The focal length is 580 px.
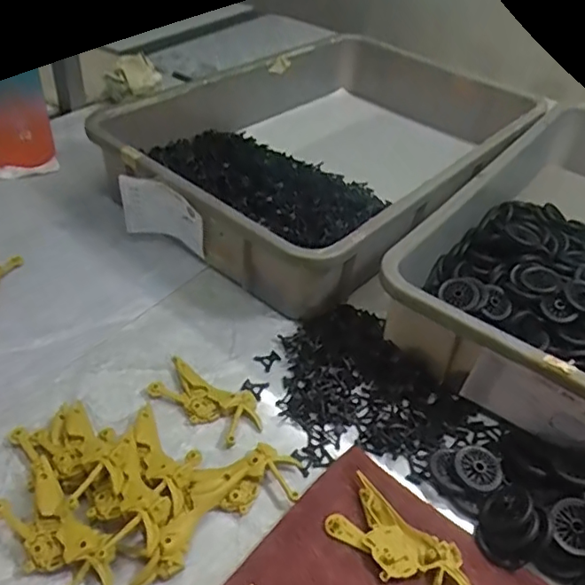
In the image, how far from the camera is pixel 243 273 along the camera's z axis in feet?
1.902

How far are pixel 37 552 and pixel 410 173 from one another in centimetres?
64.5

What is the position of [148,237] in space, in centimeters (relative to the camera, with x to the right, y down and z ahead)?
(-15.7, -6.1, 63.3)

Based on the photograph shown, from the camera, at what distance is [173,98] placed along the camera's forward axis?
0.713 meters

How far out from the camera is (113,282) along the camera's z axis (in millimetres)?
601

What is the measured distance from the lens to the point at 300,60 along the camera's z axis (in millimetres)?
878

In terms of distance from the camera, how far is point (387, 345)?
1.783ft

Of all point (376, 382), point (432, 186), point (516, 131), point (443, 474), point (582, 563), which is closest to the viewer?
point (582, 563)

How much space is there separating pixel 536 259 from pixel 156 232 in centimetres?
41.5

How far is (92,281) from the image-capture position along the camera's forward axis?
0.600 meters

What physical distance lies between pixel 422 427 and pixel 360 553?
0.395 ft

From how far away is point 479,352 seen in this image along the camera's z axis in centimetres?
46.8

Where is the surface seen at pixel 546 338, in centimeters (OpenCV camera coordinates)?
(24.7, 4.4, 56.3)

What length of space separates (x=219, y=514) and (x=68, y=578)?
0.106m

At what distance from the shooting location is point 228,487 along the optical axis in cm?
42.5

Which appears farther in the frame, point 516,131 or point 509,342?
point 516,131

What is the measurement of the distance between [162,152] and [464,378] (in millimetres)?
448

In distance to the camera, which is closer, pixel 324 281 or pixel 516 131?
pixel 324 281

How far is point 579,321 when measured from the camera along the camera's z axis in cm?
57.5

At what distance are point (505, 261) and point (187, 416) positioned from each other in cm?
37.0

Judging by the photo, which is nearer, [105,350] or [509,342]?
[509,342]

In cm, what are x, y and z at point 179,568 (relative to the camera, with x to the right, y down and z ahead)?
(-7.6, 18.6, 38.9)

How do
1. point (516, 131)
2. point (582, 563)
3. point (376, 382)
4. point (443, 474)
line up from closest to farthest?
point (582, 563), point (443, 474), point (376, 382), point (516, 131)
